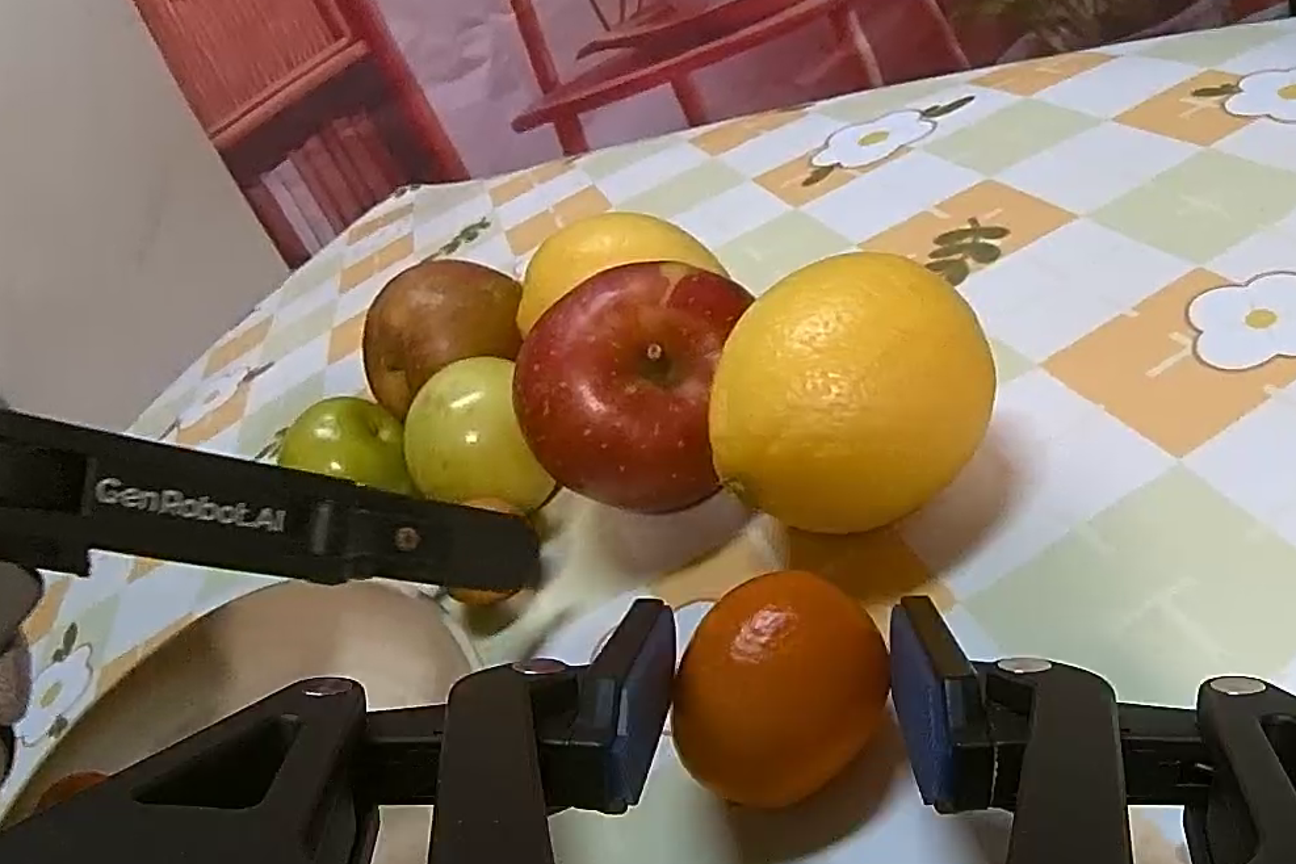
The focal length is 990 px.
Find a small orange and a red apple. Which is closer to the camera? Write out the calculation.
Small orange: at (779, 682), depth ≈ 13.2 cm
Red apple: at (612, 373), depth ≈ 22.5 cm
Depths: 13.2 < 22.5
Answer: small orange
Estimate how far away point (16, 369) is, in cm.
108.9
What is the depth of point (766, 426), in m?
0.191
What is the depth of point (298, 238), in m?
0.888
